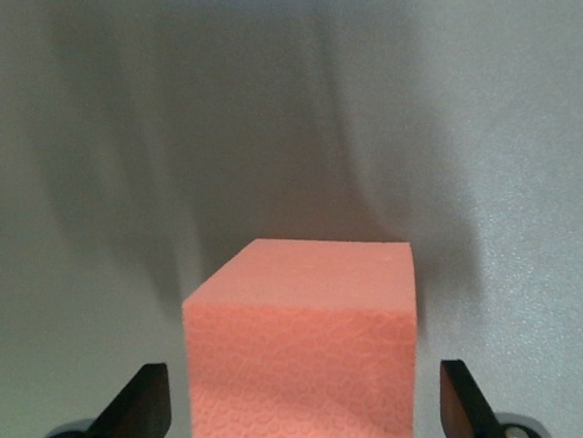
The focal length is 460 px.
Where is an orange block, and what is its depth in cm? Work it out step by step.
Location: (300, 329)
Edges: (188, 361), (413, 361)
Size in the image = 413 − 188 = 225 px
Actual size ≈ 5.7 cm
Depth = focal length × actual size ÷ size in the image = 460 × 5.7 ÷ 225 = 11.7 cm
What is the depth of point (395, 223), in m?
0.17
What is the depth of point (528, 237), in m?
0.16
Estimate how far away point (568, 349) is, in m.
0.17
